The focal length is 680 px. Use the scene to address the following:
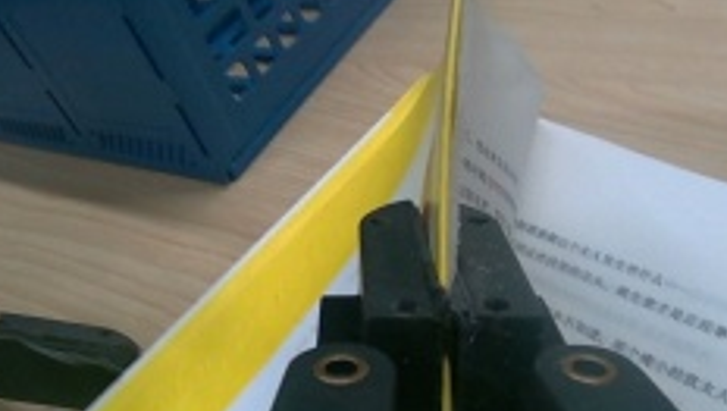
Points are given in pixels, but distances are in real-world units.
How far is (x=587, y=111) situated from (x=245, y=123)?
129 mm

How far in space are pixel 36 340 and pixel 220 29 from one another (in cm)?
13.3

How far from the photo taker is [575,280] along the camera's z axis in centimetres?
18.3

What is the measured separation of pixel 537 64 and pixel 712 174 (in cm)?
8.7

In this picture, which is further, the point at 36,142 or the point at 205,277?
the point at 36,142

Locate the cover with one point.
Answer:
[459, 32]

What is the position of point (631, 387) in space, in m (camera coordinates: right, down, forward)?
(0.027, 0.018, 0.067)

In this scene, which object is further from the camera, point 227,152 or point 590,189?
point 227,152

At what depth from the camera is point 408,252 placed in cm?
9.3

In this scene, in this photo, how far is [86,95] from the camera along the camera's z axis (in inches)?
10.91

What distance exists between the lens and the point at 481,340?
7.6 centimetres

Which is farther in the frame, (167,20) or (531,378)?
(167,20)

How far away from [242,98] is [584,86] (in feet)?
0.425

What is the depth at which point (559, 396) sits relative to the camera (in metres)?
0.066

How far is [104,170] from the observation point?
31.0 centimetres

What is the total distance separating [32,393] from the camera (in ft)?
0.619

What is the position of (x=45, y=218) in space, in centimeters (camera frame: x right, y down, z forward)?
(-13.9, 0.5, 29.7)

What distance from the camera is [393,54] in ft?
0.999
